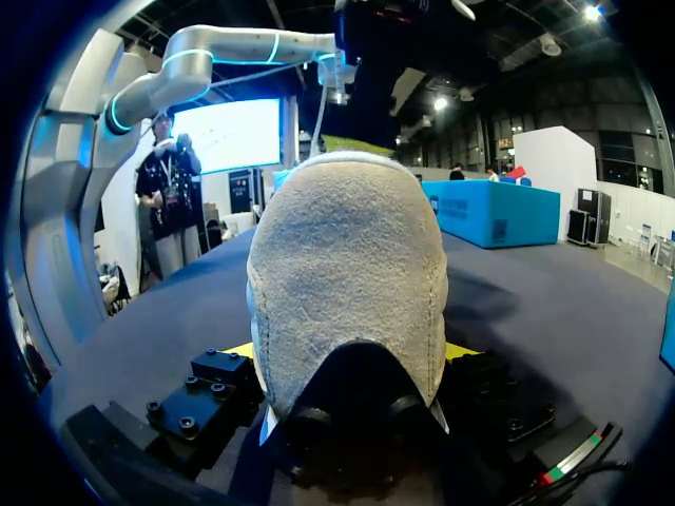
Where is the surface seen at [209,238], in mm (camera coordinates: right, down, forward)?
(-2298, -330, 3034)

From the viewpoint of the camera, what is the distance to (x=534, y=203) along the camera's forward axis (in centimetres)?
37.4

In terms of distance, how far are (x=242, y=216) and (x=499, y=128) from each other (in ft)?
22.41

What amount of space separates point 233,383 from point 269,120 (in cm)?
205.9

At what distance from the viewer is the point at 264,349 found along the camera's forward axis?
70 millimetres

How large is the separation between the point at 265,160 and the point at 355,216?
6.456 feet

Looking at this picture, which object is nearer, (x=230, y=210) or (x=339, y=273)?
(x=339, y=273)

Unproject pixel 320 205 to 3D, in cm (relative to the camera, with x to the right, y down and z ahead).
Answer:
(-1.1, -1.8, 7.3)

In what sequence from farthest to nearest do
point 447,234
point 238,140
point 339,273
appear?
1. point 238,140
2. point 447,234
3. point 339,273

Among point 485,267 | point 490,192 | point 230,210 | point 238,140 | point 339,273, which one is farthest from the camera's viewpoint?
point 230,210

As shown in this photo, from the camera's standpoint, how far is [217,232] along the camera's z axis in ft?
10.86

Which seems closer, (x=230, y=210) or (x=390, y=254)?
(x=390, y=254)

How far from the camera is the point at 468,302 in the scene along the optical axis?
21.5 centimetres

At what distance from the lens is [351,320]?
2.57 inches

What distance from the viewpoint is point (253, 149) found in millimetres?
1611

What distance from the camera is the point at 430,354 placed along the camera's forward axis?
0.232 ft

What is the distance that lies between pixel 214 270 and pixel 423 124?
23.056 feet

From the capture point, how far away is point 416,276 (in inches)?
2.91

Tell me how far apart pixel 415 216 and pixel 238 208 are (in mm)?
5131

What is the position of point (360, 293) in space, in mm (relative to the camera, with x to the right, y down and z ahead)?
(2, 11, 68)

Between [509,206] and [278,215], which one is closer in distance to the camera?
[278,215]

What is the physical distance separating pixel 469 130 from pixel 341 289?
6.94 m

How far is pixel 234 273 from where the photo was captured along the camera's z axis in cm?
33.6
